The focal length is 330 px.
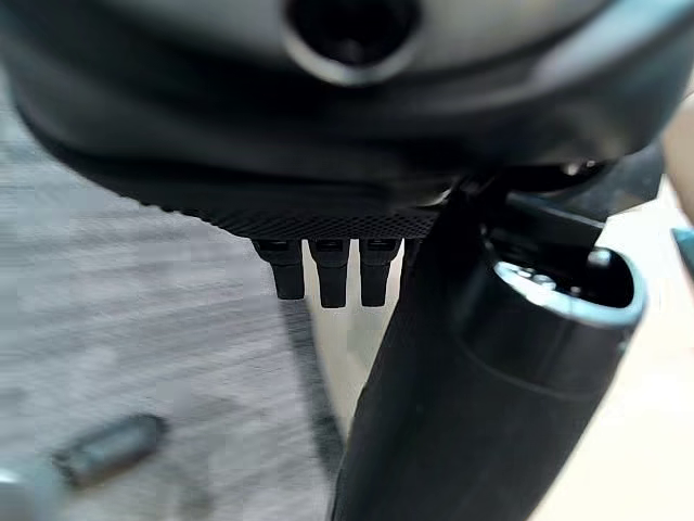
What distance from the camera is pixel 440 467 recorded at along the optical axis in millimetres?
65

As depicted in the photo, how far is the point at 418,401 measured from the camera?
0.07m

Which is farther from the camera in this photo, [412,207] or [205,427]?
[205,427]

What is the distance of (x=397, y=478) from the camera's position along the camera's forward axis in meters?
0.07

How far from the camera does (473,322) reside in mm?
56

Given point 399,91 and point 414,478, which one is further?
point 414,478

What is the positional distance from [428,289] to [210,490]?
0.60m

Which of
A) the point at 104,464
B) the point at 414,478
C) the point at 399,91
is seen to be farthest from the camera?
the point at 104,464

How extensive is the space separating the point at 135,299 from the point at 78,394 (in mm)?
155

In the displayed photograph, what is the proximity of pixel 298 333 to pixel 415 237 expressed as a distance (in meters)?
0.55

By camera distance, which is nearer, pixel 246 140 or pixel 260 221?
pixel 246 140

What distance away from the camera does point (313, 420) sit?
58.2 centimetres

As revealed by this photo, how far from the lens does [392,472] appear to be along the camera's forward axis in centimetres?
7.1

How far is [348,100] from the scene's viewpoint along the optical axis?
47 mm

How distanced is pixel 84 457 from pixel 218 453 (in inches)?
6.81

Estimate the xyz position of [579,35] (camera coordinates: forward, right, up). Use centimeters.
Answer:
(4.2, 2.8, 3.0)

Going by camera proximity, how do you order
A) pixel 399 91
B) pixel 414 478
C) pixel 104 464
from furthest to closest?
pixel 104 464, pixel 414 478, pixel 399 91

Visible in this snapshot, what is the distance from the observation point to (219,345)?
0.56m

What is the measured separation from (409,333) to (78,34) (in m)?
0.07

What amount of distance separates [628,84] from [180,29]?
6.0 centimetres

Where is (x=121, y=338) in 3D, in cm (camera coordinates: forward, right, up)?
(52.3, -38.2, -10.3)

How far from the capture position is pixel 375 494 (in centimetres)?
7.4

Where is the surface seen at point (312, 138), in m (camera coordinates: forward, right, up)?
(0.051, -0.008, 0.021)
